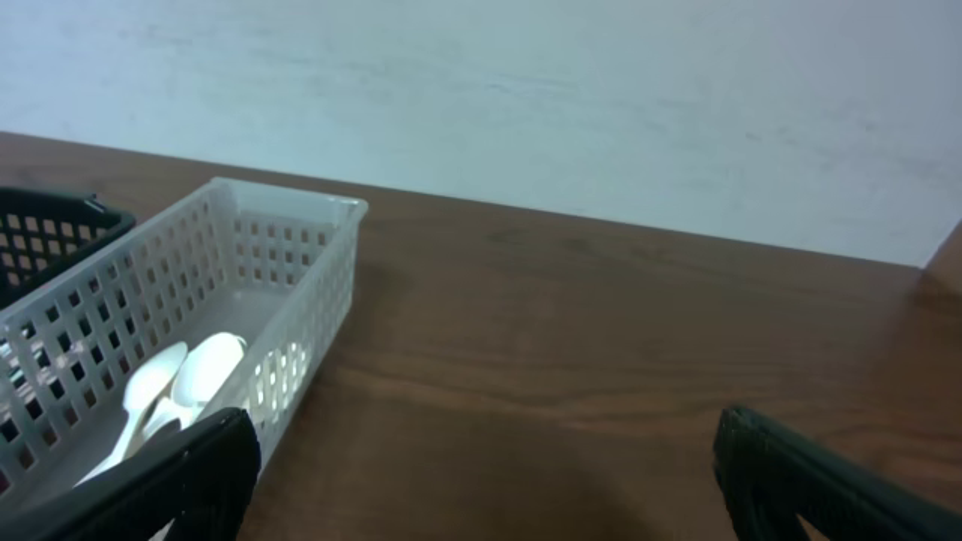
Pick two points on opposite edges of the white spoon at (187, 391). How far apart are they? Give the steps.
Real size ≈ 6.6 cm
Edges: (161, 427), (232, 333)
Size in pixels = √((232 − 161)² + (427 − 333)²) = 118 px
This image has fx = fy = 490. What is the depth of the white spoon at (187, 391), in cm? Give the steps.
Distance from the camera = focal length × real size / size in pixels = 490 × 6.6 / 118 = 27.4 cm
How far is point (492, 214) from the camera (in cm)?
59.3
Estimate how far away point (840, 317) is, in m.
0.49
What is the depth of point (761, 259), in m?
0.59
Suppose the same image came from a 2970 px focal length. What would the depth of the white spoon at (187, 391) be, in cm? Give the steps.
Distance from the camera = focal length × real size / size in pixels = 2970 × 6.6 / 118 = 166.1 cm
